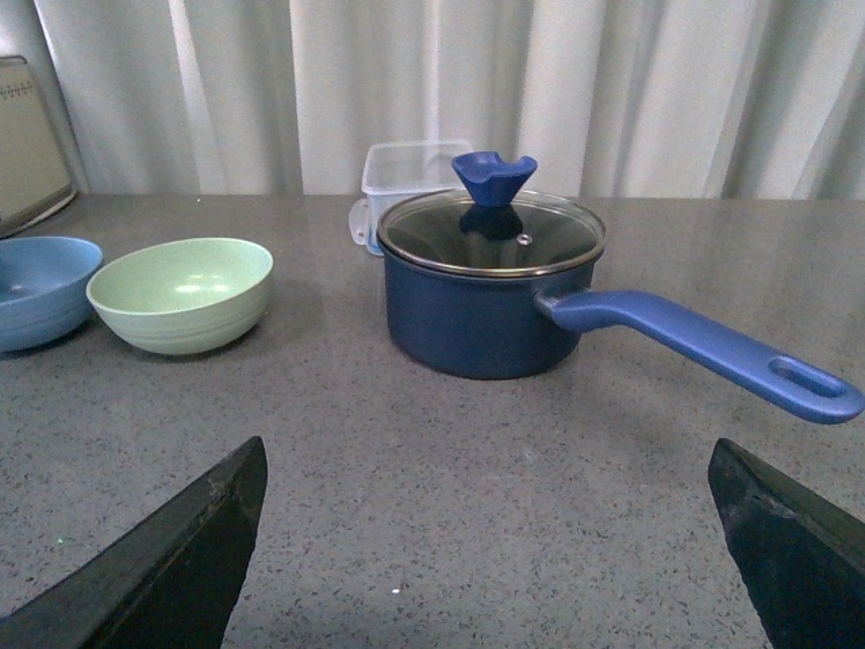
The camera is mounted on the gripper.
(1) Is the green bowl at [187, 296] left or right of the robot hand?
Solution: Left.
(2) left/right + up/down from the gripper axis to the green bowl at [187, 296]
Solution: 0.226 m to the left, 0.141 m down.
